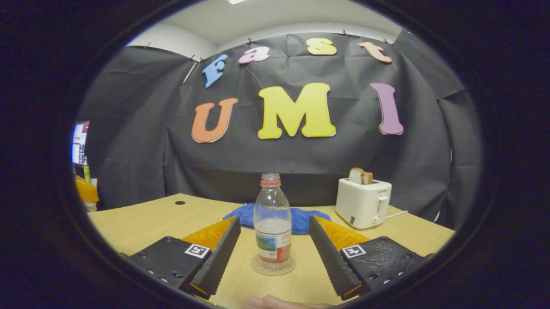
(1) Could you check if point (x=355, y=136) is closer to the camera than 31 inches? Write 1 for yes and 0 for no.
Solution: 1
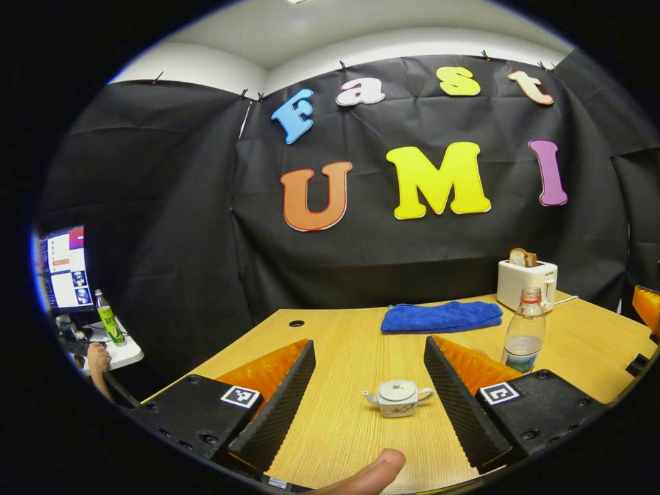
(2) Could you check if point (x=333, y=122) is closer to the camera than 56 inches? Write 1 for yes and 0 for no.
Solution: 1
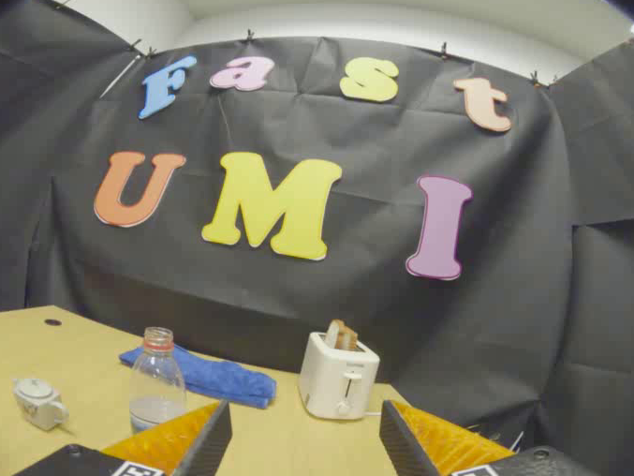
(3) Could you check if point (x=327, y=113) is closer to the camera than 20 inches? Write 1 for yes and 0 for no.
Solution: 0
